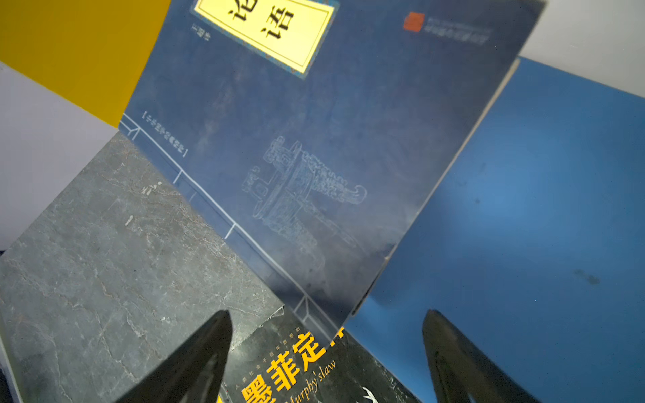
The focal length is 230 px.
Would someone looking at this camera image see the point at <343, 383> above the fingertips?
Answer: No.
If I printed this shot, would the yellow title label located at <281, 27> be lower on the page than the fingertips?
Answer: No.
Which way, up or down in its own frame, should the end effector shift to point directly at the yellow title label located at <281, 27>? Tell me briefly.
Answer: Shift up.
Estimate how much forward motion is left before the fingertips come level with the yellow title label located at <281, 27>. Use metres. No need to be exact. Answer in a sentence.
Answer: Along the tool axis, the yellow title label located at <281, 27> sits beyond the tool tip by 0.08 m.
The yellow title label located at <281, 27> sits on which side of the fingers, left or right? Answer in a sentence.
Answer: Relative to my fingers, the yellow title label located at <281, 27> is on my left.
